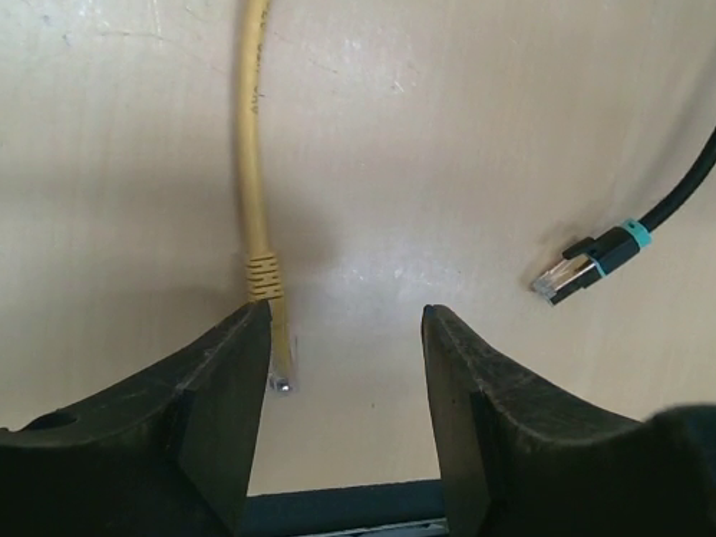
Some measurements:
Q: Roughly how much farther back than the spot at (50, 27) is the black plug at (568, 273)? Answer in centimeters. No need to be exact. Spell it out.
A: seven centimetres
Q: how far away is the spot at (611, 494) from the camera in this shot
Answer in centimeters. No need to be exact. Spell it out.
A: four centimetres
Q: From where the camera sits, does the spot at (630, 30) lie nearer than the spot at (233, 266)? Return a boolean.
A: false
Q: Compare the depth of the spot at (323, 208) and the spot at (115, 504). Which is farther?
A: the spot at (323, 208)
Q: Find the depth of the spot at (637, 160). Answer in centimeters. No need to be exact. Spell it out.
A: twenty-two centimetres
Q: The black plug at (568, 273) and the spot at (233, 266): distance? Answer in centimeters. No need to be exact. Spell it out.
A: twelve centimetres
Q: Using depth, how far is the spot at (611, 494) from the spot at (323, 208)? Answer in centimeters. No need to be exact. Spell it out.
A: fourteen centimetres
